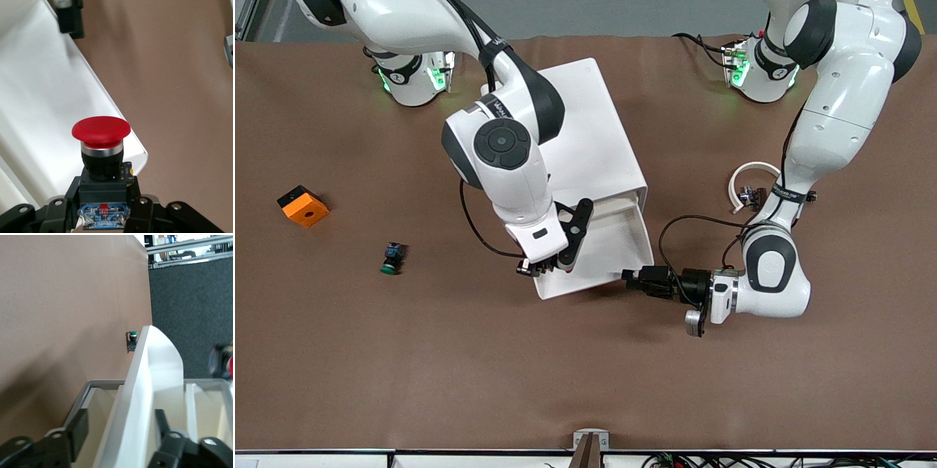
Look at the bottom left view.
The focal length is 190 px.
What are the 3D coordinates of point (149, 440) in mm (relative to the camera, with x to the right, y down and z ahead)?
(49, 130, 268)

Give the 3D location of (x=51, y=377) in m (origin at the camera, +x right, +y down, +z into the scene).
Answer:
(-0.106, 0.044, 0.320)

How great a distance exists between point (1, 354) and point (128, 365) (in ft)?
1.806

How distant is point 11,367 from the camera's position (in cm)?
24.8

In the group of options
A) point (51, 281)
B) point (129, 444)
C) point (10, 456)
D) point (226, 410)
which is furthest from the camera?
point (51, 281)

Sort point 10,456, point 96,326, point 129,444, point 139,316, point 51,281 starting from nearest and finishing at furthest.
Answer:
point 10,456, point 129,444, point 51,281, point 96,326, point 139,316

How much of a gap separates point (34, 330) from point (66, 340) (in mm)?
81

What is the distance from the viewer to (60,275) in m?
0.356

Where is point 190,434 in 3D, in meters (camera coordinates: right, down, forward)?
(0.108, 0.121, 0.264)

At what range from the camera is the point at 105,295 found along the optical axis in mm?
555

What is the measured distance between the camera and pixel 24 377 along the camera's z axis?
0.267 m

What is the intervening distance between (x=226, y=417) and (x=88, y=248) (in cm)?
46.9

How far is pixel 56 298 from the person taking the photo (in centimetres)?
34.1

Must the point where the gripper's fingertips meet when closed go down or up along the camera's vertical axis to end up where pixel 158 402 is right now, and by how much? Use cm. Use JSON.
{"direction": "down", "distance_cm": 2.4}

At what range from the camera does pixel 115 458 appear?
12.1cm

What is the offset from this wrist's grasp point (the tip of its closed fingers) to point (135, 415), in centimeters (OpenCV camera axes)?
(1.8, 0.7, 4.3)

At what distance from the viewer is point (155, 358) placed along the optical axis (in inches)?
11.83

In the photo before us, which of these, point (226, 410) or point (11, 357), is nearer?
point (11, 357)

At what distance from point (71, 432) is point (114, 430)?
0.103 feet

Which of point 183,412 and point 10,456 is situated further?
point 183,412

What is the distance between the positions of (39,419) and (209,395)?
12.01 inches

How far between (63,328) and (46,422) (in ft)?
0.537

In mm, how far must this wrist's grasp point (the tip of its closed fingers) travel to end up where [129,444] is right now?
35

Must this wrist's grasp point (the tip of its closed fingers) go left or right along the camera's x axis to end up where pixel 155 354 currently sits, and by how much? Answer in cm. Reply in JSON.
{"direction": "right", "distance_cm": 5.9}

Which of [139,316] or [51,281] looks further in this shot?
[139,316]

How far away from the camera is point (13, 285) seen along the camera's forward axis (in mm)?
257

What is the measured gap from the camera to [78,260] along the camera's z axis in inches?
16.55
